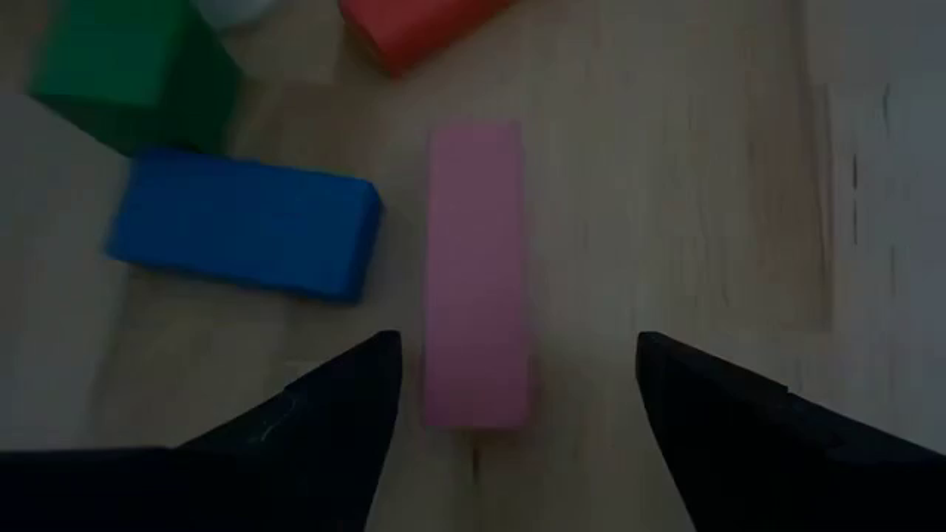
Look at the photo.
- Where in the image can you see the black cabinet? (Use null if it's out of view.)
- null
- At which pixel can you see the blue block, and how far away, in cm? (Use null if it's out of view.)
- (244,222), 11.4 centimeters
- Where in the image do you see the pink bar, and how far from the camera (in cm)? (Use null if it's out of view.)
- (476,274), 11.1 centimeters
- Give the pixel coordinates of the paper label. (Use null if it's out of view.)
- null
